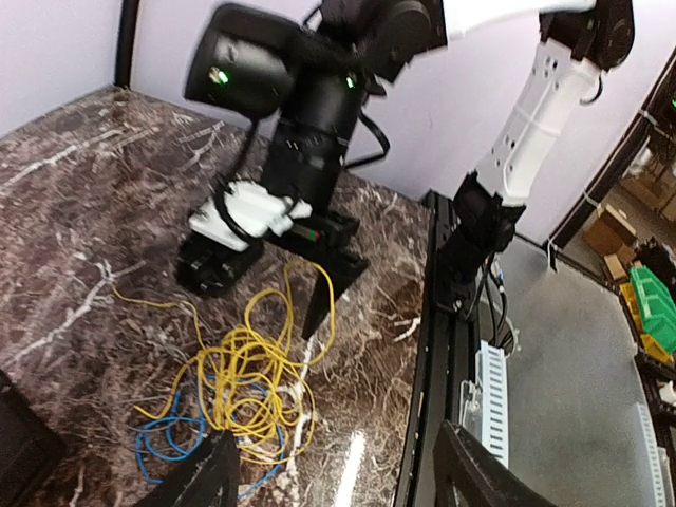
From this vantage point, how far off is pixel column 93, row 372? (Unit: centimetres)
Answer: approximately 25.2 centimetres
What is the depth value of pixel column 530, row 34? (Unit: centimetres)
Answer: approximately 46.3 centimetres
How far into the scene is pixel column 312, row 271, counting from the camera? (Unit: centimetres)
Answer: approximately 42.1 centimetres
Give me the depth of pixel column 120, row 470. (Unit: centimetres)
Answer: approximately 20.7 centimetres
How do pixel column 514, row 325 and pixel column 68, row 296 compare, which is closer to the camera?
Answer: pixel column 68, row 296
